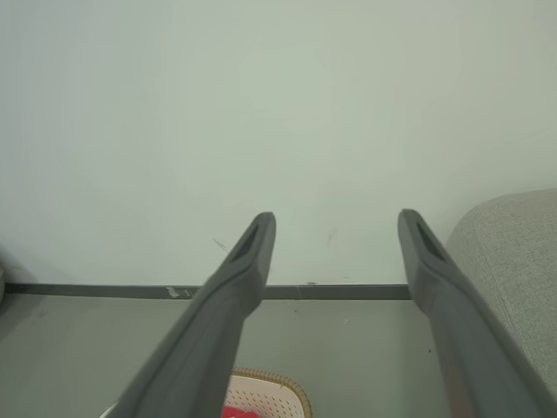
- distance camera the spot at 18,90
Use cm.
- Depth: 63.1 centimeters.
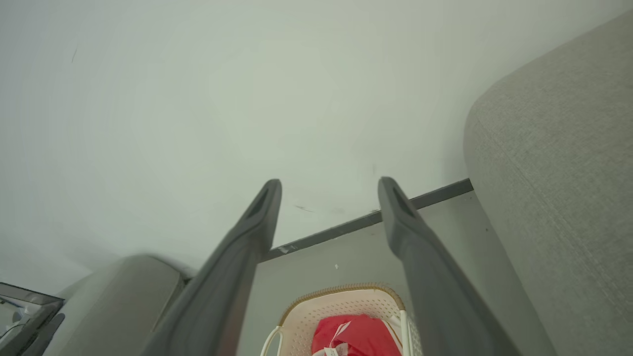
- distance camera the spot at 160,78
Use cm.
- Depth: 51.8 centimeters.
